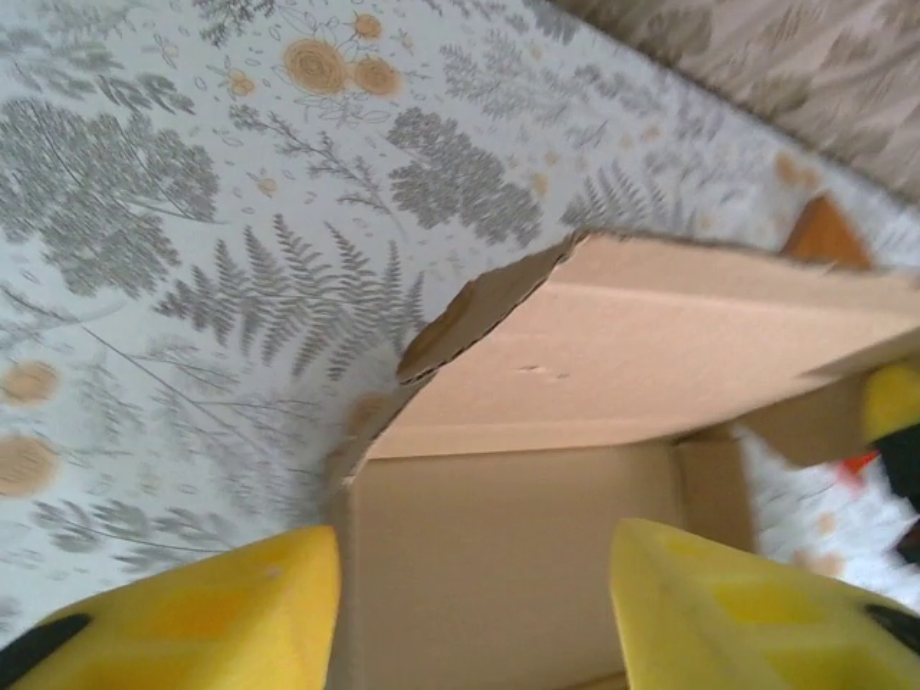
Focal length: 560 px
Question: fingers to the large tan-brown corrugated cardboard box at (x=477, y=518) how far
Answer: Estimated at 0.272 meters.

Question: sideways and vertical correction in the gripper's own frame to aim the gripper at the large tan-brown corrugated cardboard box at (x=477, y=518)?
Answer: Move 0.006 meters right and 0.181 meters down.

